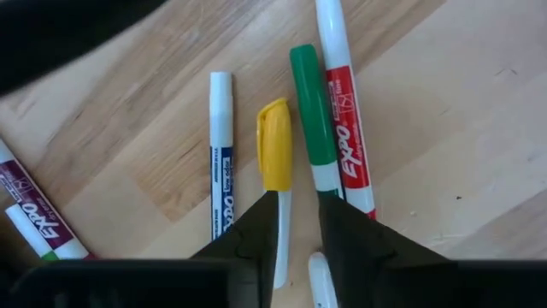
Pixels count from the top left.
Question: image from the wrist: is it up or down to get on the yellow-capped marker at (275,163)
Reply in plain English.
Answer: Up, in its own frame.

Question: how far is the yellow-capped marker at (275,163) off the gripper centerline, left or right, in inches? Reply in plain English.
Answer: 0.4 inches left or so.

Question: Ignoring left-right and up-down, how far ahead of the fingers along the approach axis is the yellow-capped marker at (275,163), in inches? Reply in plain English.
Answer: The yellow-capped marker at (275,163): 0.4 inches.

